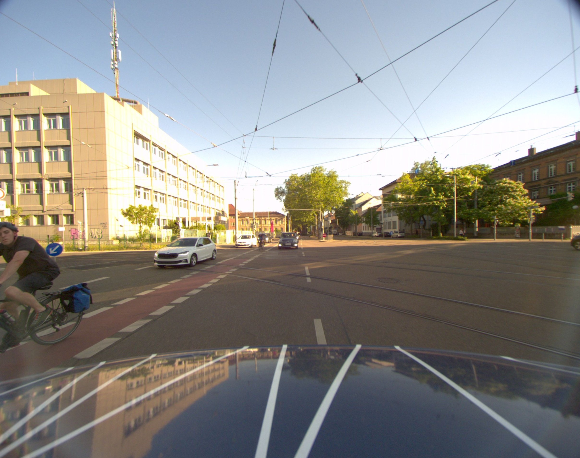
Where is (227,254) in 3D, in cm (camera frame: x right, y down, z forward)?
(-491, 201, 1671)

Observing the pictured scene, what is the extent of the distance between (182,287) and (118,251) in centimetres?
2053

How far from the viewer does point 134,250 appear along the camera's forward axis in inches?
894

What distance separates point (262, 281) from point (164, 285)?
3.36m

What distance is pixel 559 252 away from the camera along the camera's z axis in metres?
13.9

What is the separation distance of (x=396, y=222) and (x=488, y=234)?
26.1m

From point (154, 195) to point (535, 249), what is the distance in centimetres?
5102

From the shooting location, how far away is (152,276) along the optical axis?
8.76 m

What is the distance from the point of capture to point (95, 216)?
101 ft

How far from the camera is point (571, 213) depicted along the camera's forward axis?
33967 mm

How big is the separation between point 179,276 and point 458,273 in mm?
10508

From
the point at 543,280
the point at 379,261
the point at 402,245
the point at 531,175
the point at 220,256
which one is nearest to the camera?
the point at 543,280

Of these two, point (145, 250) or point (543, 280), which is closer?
point (543, 280)

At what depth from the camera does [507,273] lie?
7.71 metres

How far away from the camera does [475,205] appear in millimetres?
36421

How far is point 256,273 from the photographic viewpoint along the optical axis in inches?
359

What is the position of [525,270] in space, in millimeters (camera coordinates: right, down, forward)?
(8704, 1559, 8243)

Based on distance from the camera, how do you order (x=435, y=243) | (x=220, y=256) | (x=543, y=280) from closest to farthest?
(x=543, y=280) < (x=220, y=256) < (x=435, y=243)

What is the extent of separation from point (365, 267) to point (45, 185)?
4497 centimetres

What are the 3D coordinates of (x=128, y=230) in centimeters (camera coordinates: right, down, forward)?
(-2384, 31, 3156)

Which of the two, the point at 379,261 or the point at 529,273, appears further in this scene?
the point at 379,261

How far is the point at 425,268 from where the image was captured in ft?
29.4
